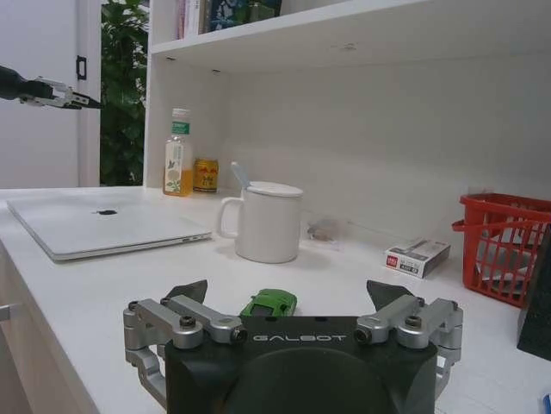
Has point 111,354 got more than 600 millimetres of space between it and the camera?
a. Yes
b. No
b. No
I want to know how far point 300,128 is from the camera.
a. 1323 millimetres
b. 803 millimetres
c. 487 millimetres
b. 803 millimetres
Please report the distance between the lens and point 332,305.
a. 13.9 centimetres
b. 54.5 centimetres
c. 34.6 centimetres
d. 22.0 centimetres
c. 34.6 centimetres
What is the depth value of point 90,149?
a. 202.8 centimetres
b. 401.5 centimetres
a. 202.8 centimetres
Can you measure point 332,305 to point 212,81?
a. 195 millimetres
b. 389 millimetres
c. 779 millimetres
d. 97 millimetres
c. 779 millimetres
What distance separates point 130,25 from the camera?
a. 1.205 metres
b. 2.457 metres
b. 2.457 metres
